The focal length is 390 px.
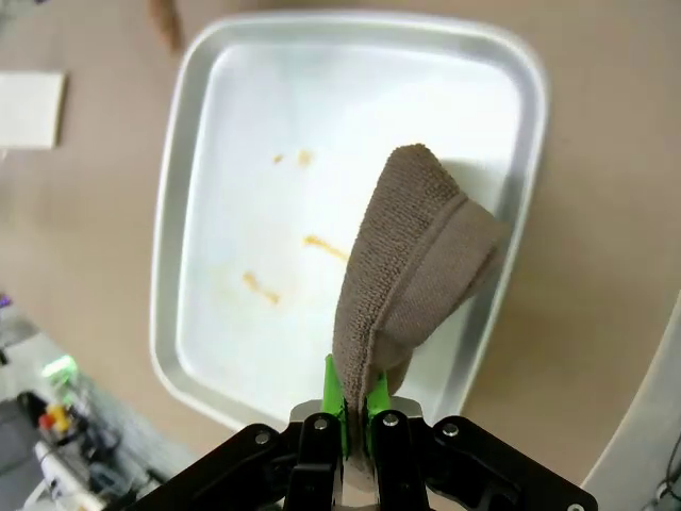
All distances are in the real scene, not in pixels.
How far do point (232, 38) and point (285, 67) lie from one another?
0.059 m

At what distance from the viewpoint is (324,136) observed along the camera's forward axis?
289 millimetres

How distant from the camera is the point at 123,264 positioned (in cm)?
41.0

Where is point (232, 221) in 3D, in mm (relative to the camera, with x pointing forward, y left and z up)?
(333, 95, 35)

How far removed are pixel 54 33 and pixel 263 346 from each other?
0.603 meters

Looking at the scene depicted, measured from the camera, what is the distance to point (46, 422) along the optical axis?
762 mm

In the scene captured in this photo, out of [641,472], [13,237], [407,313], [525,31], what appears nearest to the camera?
[407,313]

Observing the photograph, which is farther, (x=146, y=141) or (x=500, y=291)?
(x=146, y=141)

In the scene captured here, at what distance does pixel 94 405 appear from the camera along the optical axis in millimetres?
735

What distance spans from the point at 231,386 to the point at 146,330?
0.441ft

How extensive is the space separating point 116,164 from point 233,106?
0.605 feet

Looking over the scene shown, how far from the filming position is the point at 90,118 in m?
0.402

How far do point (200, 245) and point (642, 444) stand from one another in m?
0.446

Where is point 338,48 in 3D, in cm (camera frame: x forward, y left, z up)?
(26.9, 0.1, 16.4)

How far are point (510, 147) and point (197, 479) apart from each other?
0.253m

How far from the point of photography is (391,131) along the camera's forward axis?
10.58 inches

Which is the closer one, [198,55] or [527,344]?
[527,344]

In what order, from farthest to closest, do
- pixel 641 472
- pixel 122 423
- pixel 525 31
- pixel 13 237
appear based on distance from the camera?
1. pixel 122 423
2. pixel 13 237
3. pixel 641 472
4. pixel 525 31

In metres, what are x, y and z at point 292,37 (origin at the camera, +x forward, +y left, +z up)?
(0.274, 0.039, 0.179)

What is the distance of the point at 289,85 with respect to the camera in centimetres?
29.1

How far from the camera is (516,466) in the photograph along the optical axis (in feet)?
0.253

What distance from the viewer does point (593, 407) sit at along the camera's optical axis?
243mm
